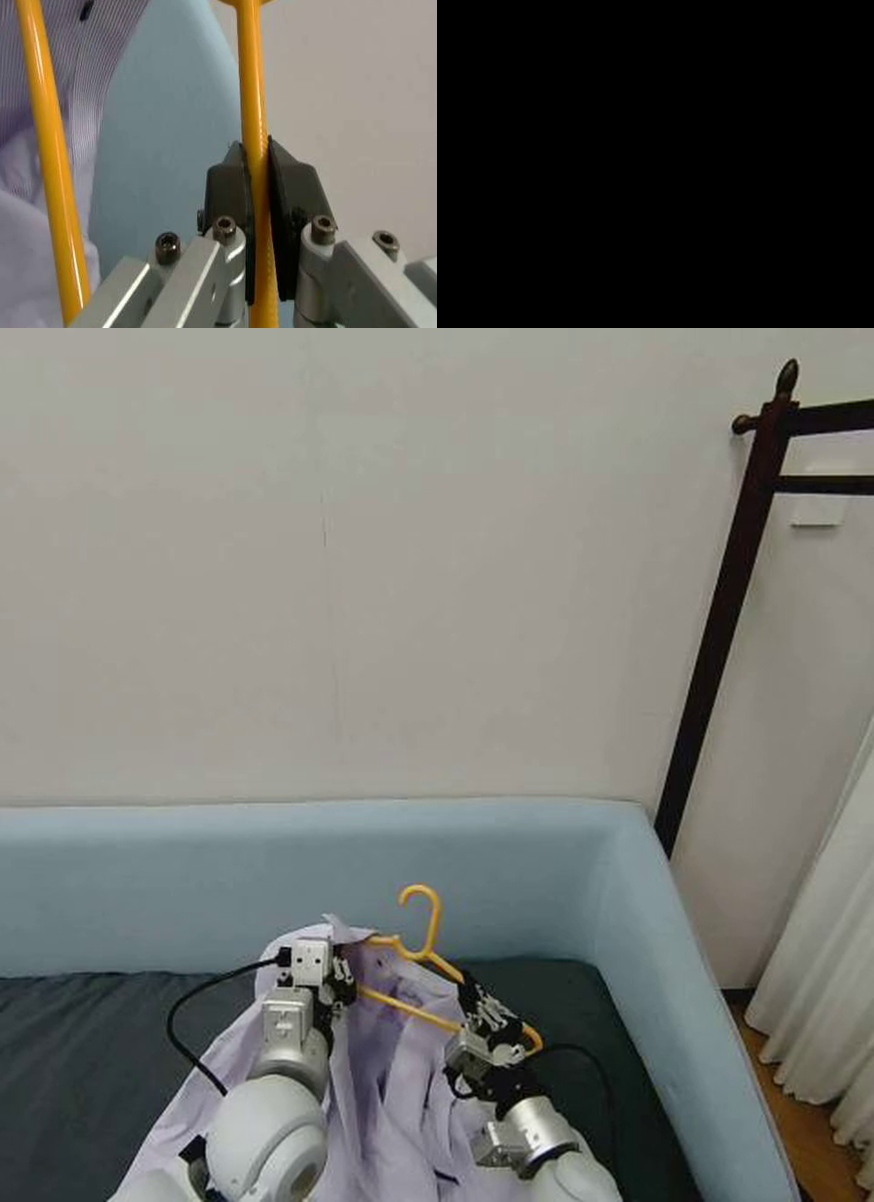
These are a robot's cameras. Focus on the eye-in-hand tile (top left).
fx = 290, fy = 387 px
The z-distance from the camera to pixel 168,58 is 49 cm.
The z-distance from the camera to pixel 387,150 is 51 cm.
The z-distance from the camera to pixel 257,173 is 13 cm.
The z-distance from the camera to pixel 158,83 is 50 cm.
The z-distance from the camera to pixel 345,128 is 51 cm.
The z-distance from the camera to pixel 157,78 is 50 cm.
